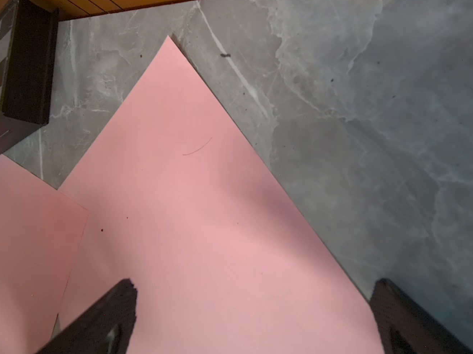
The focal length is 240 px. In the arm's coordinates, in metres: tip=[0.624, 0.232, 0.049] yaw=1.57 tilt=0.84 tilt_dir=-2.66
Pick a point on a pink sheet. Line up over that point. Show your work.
Pink sheet: at (251, 302)
Going straight down, the gripper lands at: (284, 276)
Gap right in the picture: about -0.019 m
Gap up in the picture: about -0.013 m
Picture right, in the arm's axes = (cos(yaw), sin(yaw)) = (cos(1.57), sin(1.57)) = (0.001, 1.000)
Picture up, in the arm's axes = (-sin(yaw), cos(yaw)) = (-1.000, 0.001)
Move = gap right * picture right + gap up * picture up = -0.019 * (0.001, 1.000) + (-0.013) * (-1.000, 0.001) = (0.013, -0.019) m
Target = tip + move = (0.624, 0.232) + (0.013, -0.019) = (0.637, 0.213) m
Distance to move = sqrt(0.013^2 + (-0.019)^2) = 0.023 m
Lined up before the move (within 0.02 m)? 0.023 >= 0.02, so no
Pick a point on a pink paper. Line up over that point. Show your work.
Pink paper: at (13, 253)
Going straight down, the gripper lands at: (284, 276)
Gap right in the picture: about -0.305 m
Gap up in the picture: about -0.008 m, ignoring height (the point only appears above the landing spot because of the viewpoint)
Picture right, in the arm's axes = (cos(yaw), sin(yaw)) = (cos(1.57), sin(1.57)) = (0.001, 1.000)
Picture up, in the arm's axes = (-sin(yaw), cos(yaw)) = (-1.000, 0.001)
Move = gap right * picture right + gap up * picture up = -0.305 * (0.001, 1.000) + (-0.008) * (-1.000, 0.001) = (0.008, -0.305) m
Target = tip + move = (0.624, 0.232) + (0.008, -0.305) = (0.632, -0.073) m
Distance to move = sqrt(0.008^2 + (-0.305)^2) = 0.305 m
Lined up before the move (within 0.02 m)? 0.305 >= 0.02, so no
